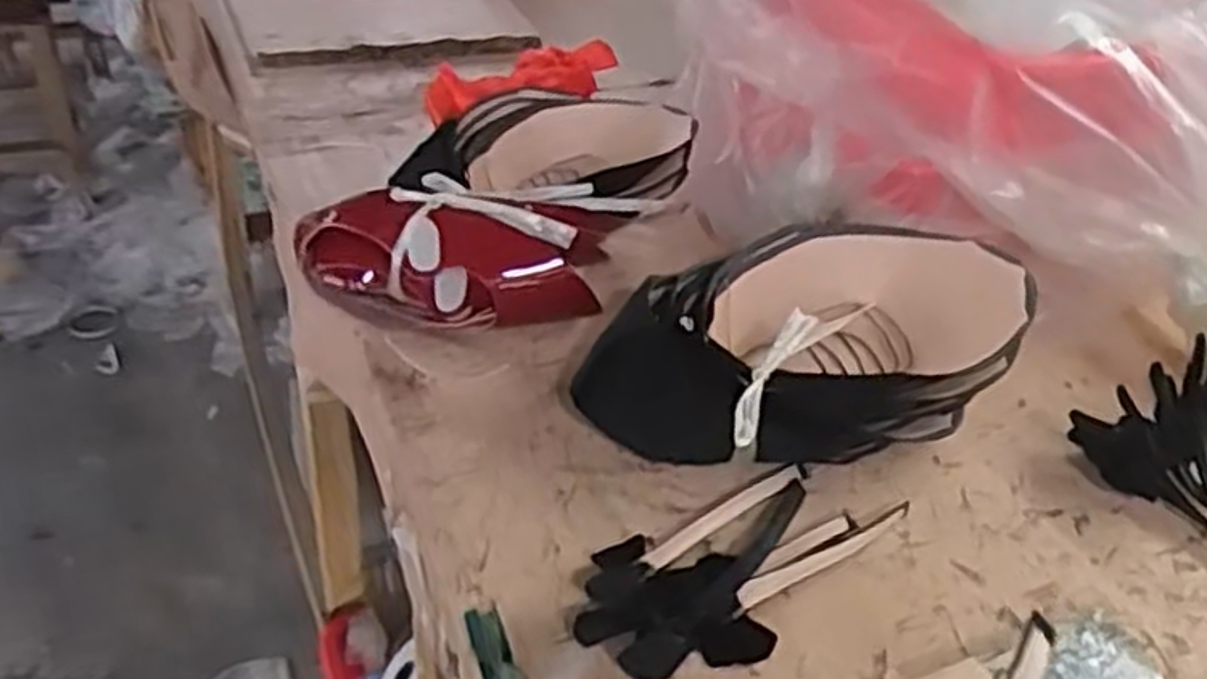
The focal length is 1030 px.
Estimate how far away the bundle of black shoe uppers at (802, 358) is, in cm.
67.7
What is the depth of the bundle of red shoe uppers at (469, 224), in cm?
76.6
